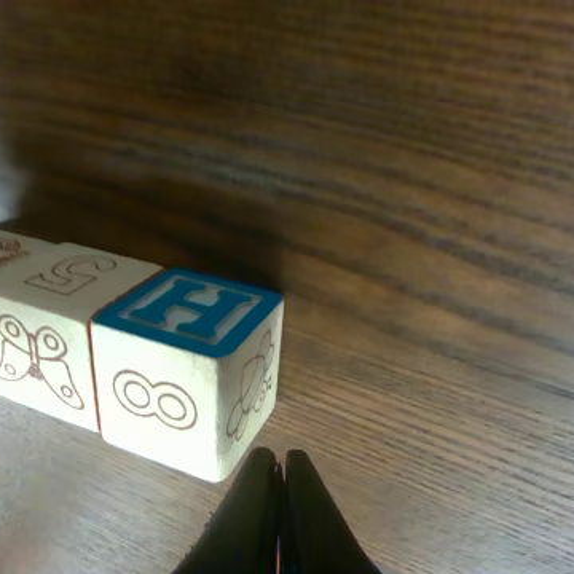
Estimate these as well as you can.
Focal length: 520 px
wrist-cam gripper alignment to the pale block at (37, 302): left 4.8cm, then up 2.5cm
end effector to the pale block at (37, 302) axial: 2.1cm
